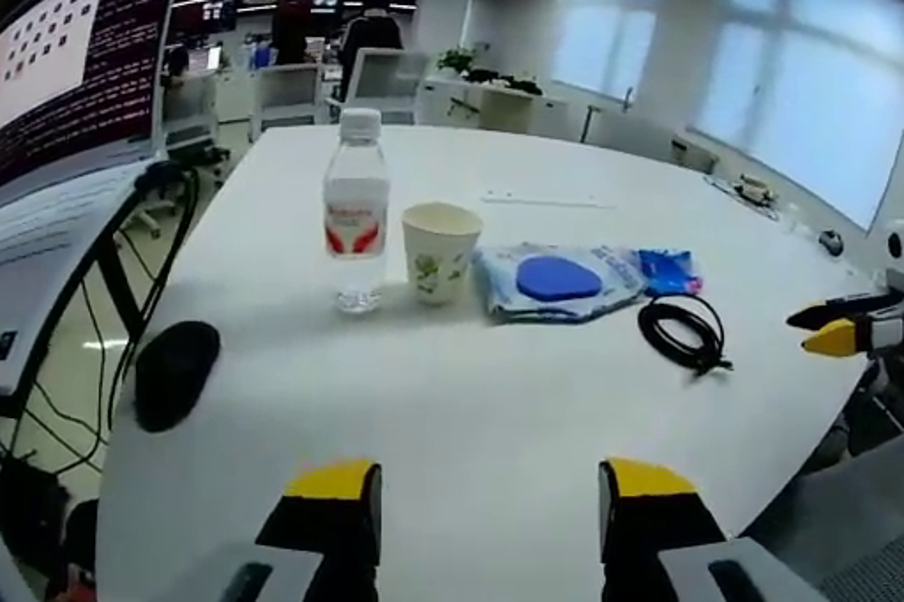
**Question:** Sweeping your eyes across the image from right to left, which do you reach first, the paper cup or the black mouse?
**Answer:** the paper cup

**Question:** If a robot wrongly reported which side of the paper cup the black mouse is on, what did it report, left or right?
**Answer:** right

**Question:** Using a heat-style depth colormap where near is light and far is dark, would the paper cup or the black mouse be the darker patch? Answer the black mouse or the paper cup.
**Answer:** the paper cup

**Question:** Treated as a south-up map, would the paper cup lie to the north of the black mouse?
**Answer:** no

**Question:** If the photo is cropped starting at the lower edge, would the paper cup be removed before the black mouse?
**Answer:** no

